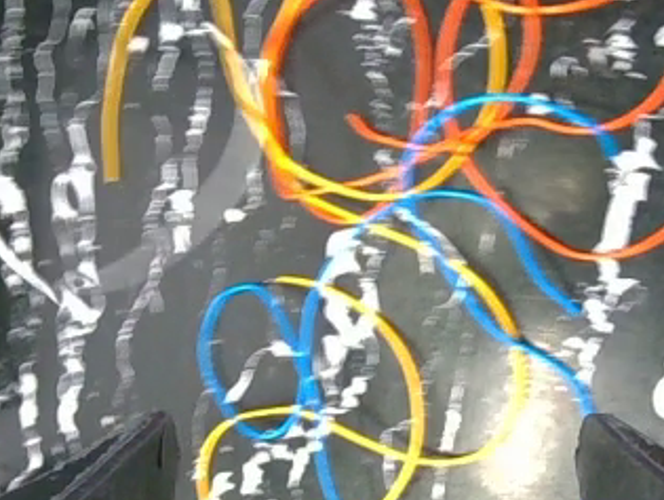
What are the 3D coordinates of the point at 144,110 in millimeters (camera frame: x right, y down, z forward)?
(-81, -60, 371)

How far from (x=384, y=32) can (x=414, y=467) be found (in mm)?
156

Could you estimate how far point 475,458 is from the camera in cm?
28.3

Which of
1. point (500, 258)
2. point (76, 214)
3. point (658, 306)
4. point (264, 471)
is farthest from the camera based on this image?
point (76, 214)

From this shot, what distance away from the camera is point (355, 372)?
1.024ft

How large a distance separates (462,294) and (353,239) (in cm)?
4.9

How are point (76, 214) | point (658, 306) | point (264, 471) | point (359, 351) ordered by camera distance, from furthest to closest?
1. point (76, 214)
2. point (264, 471)
3. point (359, 351)
4. point (658, 306)

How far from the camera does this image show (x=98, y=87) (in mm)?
389

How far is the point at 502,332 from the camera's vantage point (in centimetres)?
27.4

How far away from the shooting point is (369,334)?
307mm

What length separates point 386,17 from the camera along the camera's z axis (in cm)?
29.5

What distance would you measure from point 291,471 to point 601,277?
0.153m

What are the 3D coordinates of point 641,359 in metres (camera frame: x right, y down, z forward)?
(0.095, 0.034, 0.247)

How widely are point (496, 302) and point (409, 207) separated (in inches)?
1.83

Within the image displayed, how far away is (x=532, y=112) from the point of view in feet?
0.866

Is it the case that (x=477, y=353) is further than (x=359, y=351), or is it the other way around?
(x=359, y=351)

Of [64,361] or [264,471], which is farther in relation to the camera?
[64,361]

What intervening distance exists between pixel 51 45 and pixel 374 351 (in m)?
0.223

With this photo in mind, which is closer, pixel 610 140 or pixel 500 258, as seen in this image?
pixel 610 140

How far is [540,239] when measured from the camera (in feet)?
0.865

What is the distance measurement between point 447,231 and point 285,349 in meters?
0.088

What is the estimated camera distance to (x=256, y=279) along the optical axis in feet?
1.112

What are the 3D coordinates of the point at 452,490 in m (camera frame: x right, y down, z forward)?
(0.043, 0.087, 0.290)
